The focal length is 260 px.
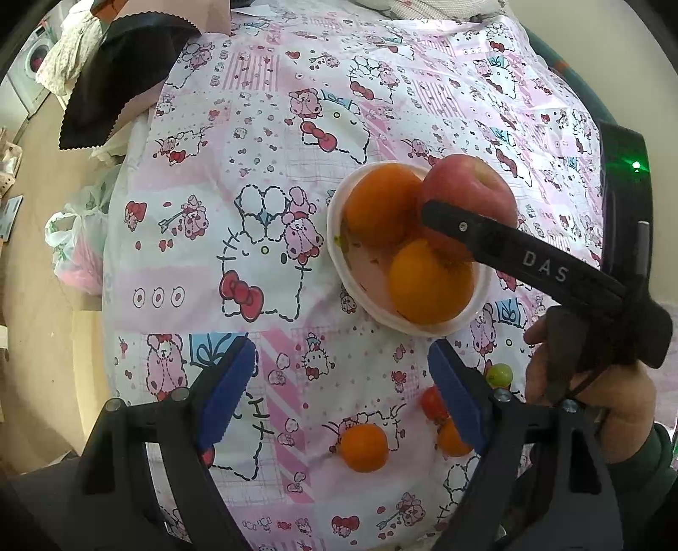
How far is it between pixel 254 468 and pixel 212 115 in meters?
0.388

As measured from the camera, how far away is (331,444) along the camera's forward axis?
0.192 meters

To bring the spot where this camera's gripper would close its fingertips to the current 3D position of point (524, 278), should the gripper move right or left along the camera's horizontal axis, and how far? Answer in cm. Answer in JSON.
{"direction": "right", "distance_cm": 8.1}

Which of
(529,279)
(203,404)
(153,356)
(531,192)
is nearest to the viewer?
(203,404)

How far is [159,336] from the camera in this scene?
18.4 centimetres

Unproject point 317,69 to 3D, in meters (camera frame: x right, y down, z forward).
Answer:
(-0.038, -0.329, 0.330)

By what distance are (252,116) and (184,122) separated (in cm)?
9.0

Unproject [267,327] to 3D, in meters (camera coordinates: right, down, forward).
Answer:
(-0.061, 0.047, 0.210)

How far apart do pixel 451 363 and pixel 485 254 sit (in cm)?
5.5

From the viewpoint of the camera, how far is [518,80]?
0.439 metres

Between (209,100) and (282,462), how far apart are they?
0.420 meters

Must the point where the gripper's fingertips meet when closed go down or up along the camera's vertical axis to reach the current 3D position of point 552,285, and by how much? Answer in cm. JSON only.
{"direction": "up", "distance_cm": 2.9}

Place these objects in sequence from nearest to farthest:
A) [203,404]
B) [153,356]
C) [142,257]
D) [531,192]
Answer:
[203,404] < [153,356] < [142,257] < [531,192]

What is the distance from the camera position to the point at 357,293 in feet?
0.726

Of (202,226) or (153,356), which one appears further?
(202,226)

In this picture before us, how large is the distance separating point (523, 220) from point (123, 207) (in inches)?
20.84

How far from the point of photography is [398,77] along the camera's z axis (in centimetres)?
37.9

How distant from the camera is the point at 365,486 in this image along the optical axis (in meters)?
0.181

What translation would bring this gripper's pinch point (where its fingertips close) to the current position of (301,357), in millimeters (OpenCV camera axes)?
(-33, 36, 77)

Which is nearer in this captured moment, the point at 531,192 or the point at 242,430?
the point at 242,430

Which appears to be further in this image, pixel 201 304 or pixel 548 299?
pixel 548 299

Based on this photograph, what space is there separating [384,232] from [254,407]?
0.184 meters

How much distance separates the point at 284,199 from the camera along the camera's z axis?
0.829 ft

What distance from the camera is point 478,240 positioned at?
0.367 feet

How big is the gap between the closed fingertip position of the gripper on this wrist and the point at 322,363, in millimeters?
93

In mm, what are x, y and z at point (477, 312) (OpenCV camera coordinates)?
(144, 43, 246)

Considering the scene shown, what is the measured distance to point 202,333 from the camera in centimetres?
19.4
